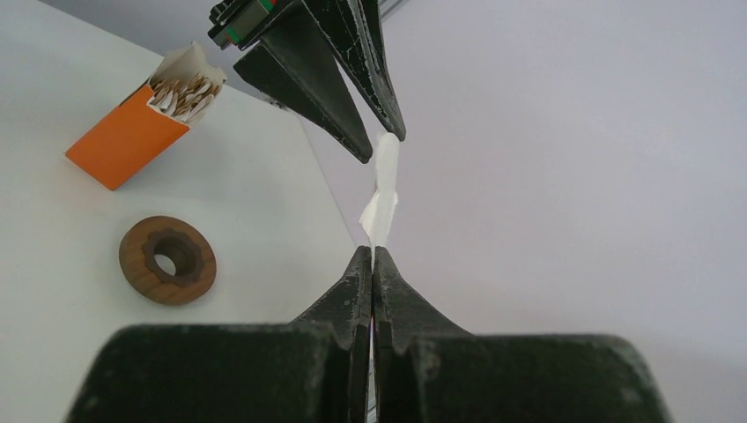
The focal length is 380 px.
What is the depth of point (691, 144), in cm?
53.3
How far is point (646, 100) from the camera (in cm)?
56.2
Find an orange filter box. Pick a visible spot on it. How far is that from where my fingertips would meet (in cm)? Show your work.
Where the fingertips would meet: pixel (372, 254), depth: about 14.9 cm
Orange filter box: pixel (141, 127), depth: about 36.0 cm
Forward = object depth - fingertip depth = 36.0 - 14.9 = 21.1 cm
Right of the fingertips: about -22.3 cm
Down from the fingertips: about -9.7 cm
Straight-line distance = sqrt(forward^2 + right^2 + down^2) = sqrt(21.1^2 + (-22.3)^2 + (-9.7)^2) = 32.2 cm
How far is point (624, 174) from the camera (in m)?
0.570
